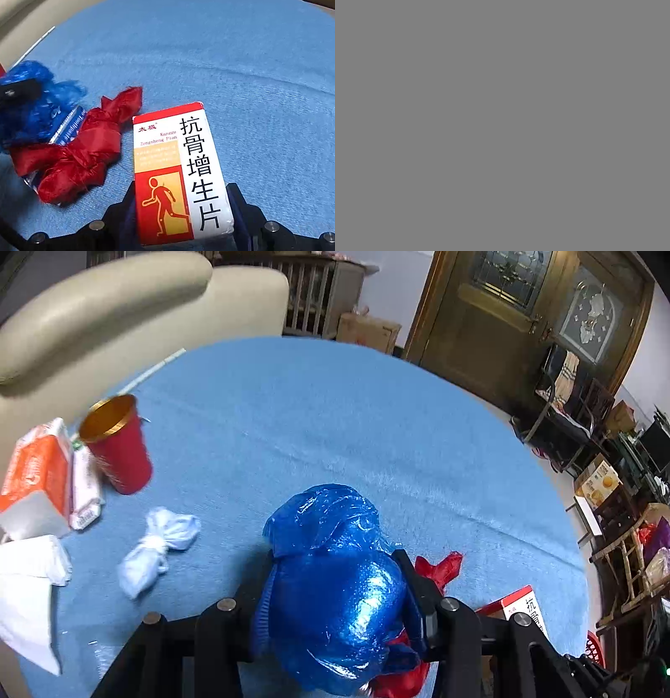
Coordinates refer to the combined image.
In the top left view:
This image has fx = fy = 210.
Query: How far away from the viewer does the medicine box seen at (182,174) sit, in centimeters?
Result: That's 10.2 cm.
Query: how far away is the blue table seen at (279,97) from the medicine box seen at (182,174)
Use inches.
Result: Roughly 5.3 in.
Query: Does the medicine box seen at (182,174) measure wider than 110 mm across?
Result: no
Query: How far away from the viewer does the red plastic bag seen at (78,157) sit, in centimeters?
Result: The red plastic bag seen at (78,157) sits about 13.8 cm away.
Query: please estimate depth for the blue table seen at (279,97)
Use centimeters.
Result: About 18.0 cm.
